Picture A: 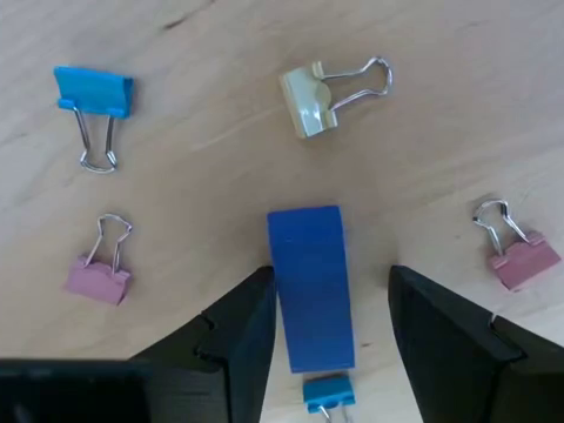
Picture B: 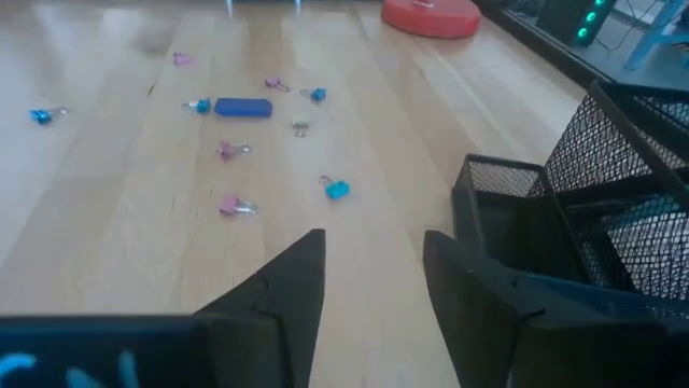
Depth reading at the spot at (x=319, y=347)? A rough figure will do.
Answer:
17 cm.
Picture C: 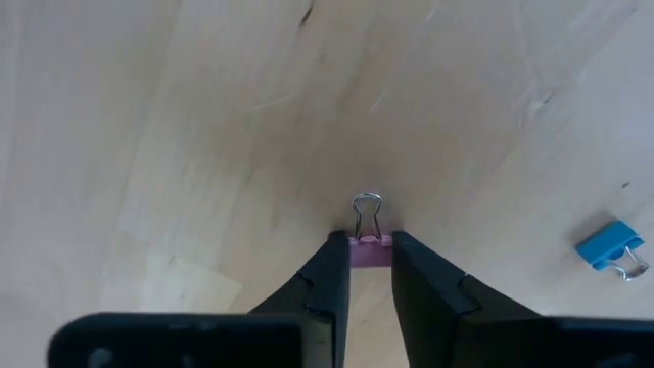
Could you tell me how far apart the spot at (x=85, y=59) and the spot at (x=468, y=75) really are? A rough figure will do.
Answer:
I get 9 cm.
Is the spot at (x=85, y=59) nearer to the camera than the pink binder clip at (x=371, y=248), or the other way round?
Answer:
Looks like the spot at (x=85, y=59).
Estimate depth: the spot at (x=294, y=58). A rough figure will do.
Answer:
Approximately 7 cm.
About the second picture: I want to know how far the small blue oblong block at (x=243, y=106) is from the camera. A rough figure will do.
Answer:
32 cm from the camera.
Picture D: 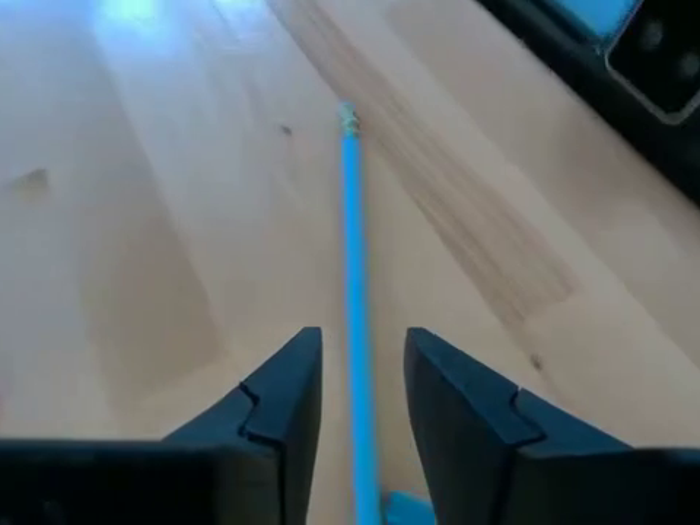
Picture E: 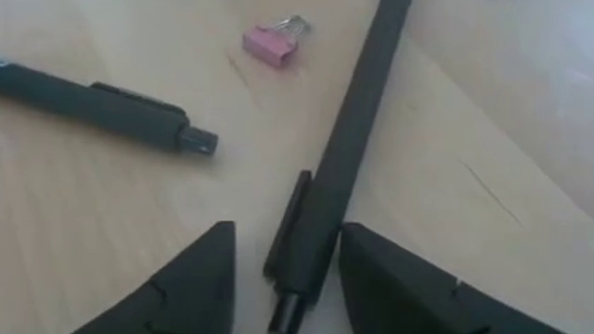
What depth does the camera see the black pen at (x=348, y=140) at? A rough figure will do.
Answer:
10 cm, roughly.
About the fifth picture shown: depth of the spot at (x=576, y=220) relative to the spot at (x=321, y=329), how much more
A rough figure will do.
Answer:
2 cm.
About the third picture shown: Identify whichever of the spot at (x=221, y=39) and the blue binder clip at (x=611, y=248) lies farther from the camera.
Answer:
The farther one is the blue binder clip at (x=611, y=248).
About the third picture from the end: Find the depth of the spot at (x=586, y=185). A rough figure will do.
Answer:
9 cm.
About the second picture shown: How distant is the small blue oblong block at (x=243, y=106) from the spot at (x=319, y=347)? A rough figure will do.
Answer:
It comes to 23 cm.
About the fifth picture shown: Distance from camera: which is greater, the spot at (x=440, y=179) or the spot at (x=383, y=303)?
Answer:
I think the spot at (x=440, y=179).
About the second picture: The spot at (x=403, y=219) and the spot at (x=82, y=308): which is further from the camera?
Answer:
Probably the spot at (x=403, y=219).
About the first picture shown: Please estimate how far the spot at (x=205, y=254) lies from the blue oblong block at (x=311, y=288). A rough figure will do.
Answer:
I get 3 cm.
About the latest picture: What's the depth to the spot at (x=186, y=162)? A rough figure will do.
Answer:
The spot at (x=186, y=162) sits about 10 cm away.
